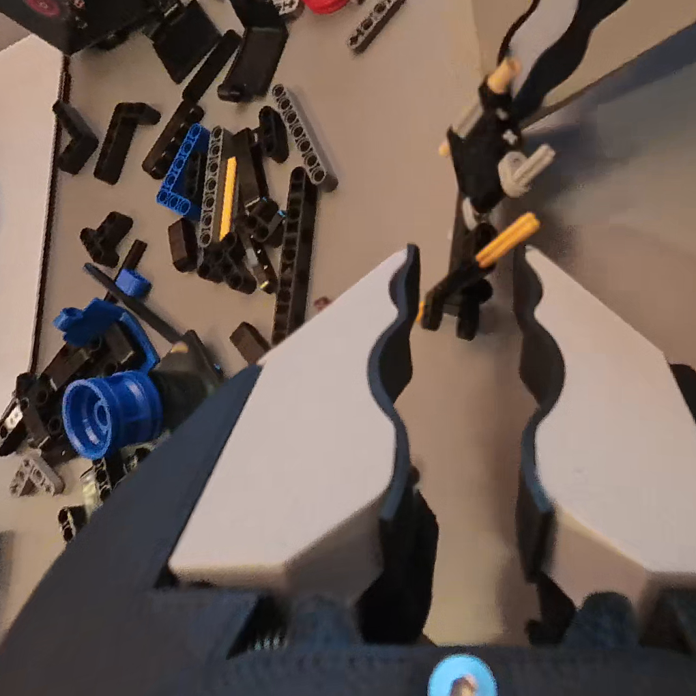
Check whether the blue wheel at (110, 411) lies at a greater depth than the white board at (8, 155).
no

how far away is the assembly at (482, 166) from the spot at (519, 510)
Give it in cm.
Somewhere around 9.7 cm.

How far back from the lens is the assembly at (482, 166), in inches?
5.5 in.

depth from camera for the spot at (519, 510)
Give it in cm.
Its depth is about 7.8 cm.

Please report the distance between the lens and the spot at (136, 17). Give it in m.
It's roughly 0.294 m from the lens.

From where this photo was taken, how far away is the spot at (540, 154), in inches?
Estimated at 4.8 in.

